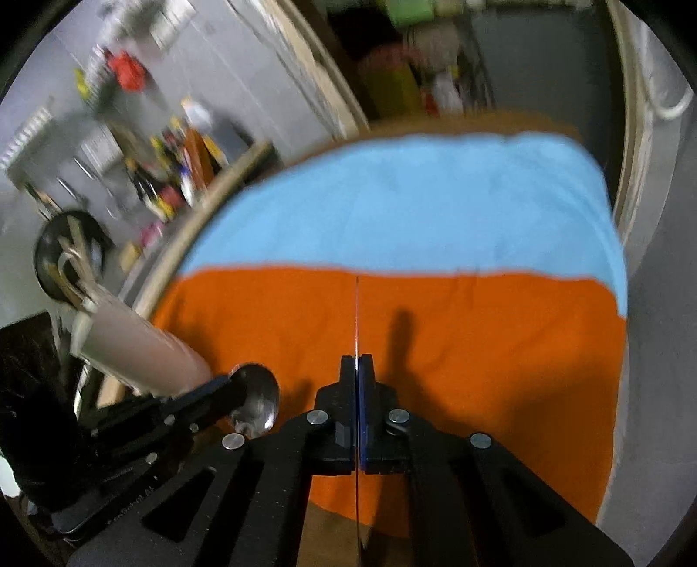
Quick one: the flat metal knife at (356, 314) nearer the lens than the spot at pixel (329, 237)? (Y/N)
Answer: Y
Compute the depth of the light-blue cloth at (414, 205) in camera coordinates. I need it in centimetres. A rough figure will do.
Answer: The depth at the light-blue cloth at (414, 205) is 20 centimetres.
Check whether the distance from the camera to the spoon at (258, 404) is below 6 centimetres. (Y/N)
Answer: N
What depth would a depth sensor at the camera report for the spot at pixel (283, 316) in centimetres? A rough figure will do.
Answer: From the lens, the spot at pixel (283, 316) is about 20 centimetres away.
Depth reading at the spot at pixel (580, 268) in centimetres? A rough figure will do.
Answer: From the lens, the spot at pixel (580, 268) is about 12 centimetres away.
Can you see whether the spot at pixel (272, 221) or the spot at pixel (185, 135) is farther from the camera?
Answer: Between the spot at pixel (272, 221) and the spot at pixel (185, 135), the more distant from the lens is the spot at pixel (185, 135).
